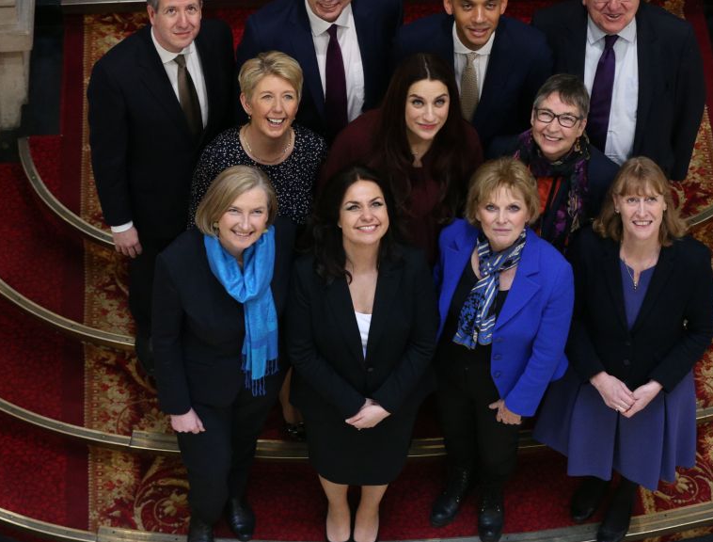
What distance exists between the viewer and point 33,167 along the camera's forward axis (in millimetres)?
5886

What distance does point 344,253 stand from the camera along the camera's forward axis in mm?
4634

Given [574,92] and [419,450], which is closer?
[574,92]

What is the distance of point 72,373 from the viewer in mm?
5642

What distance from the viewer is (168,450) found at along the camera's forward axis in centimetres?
542

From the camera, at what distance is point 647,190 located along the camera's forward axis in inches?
176

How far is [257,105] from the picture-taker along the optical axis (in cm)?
457

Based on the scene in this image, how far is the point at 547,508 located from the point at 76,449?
176cm

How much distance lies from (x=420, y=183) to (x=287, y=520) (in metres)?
1.45

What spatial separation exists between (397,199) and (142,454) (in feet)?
5.10

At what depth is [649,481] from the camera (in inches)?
197

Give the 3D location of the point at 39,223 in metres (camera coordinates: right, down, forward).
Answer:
(-1.24, -0.19, 5.87)

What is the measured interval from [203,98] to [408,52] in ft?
2.30

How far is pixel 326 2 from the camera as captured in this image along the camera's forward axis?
15.9ft

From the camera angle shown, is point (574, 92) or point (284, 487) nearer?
point (574, 92)

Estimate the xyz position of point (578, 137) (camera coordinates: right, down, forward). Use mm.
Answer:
(704, -421, 4688)

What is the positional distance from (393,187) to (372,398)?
2.29ft

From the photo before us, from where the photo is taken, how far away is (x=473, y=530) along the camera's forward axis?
5413mm

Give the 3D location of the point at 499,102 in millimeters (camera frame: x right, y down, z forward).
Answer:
(485, -571, 5017)

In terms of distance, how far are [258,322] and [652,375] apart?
129 centimetres
